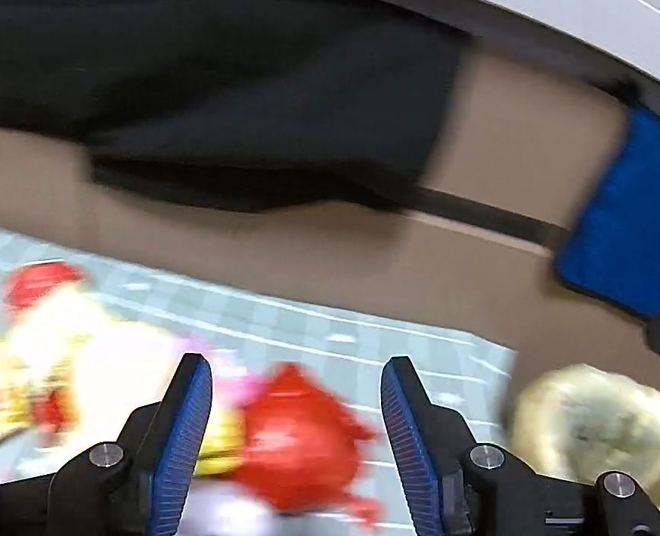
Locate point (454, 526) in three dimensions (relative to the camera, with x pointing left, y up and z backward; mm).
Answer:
(-21, -43, -67)

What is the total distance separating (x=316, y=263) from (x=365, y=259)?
0.044 m

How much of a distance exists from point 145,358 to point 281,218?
0.183m

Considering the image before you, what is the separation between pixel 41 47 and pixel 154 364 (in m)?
0.271

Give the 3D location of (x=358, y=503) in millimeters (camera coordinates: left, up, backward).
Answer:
(-21, -156, -281)

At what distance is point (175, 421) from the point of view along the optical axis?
8.7 cm

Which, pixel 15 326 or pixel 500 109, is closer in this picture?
pixel 15 326

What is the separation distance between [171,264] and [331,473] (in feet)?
0.892

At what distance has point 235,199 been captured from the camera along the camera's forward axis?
37.6cm

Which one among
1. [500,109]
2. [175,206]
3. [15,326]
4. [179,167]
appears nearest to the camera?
[15,326]

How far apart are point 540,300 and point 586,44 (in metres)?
0.247

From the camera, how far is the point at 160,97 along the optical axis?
32.4 cm

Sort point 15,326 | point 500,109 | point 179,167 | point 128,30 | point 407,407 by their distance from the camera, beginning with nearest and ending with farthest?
point 407,407 → point 15,326 → point 128,30 → point 500,109 → point 179,167

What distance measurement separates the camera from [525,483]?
2.76 inches

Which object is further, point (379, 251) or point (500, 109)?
point (379, 251)

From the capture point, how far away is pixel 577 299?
42.6 centimetres

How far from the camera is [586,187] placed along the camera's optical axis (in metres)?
0.359

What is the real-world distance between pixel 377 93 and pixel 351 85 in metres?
0.019

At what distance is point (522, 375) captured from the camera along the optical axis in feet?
1.587

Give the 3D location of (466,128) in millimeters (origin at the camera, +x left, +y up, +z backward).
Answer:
(-108, 107, -342)

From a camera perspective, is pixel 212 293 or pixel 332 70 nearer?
pixel 332 70

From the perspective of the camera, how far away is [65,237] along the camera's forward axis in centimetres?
42.2

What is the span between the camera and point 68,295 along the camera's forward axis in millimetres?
284
